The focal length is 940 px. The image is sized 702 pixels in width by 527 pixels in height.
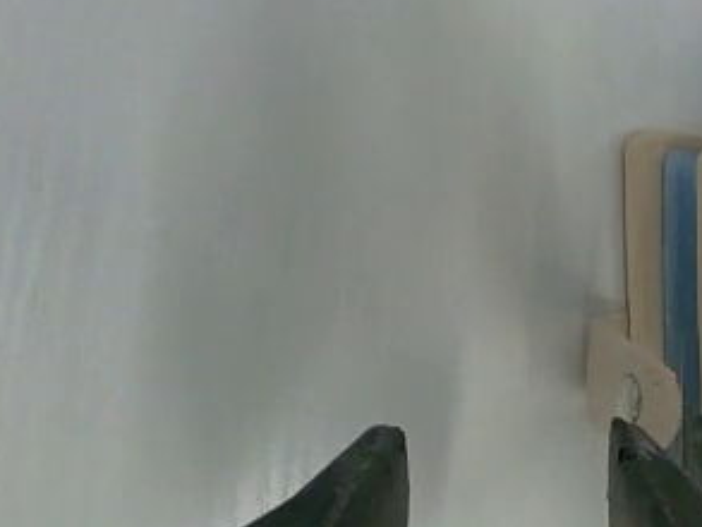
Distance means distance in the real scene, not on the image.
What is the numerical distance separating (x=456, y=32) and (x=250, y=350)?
7.7cm

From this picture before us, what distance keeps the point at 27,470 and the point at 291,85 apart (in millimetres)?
82

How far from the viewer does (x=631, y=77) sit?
0.214m

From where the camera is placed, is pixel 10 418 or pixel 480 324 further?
pixel 480 324

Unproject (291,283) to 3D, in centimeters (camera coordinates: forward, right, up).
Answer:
(18.0, -1.1, -0.4)

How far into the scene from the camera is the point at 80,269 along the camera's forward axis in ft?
0.543

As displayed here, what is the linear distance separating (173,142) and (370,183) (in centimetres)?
3.8

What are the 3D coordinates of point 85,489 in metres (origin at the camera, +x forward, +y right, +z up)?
(0.166, -0.045, -0.039)

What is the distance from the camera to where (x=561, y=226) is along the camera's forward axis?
0.206 m

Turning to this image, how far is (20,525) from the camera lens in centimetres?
16.1

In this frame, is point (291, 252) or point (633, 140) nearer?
point (291, 252)

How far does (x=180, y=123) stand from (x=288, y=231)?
0.027 meters

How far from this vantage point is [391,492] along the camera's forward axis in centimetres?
12.6

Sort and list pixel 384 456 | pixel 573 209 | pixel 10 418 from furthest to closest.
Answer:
pixel 573 209 → pixel 10 418 → pixel 384 456

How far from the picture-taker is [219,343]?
17.5cm

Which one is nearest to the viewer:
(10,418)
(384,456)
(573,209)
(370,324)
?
(384,456)

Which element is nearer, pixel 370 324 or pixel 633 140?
pixel 370 324

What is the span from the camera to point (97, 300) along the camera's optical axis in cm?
16.7

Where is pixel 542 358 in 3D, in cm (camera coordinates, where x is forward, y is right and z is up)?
(20.4, 4.3, -2.1)

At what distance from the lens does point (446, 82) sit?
0.636ft

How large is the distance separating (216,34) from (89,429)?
73mm

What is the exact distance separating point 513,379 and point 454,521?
3.3cm

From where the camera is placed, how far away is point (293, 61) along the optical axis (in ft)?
0.592
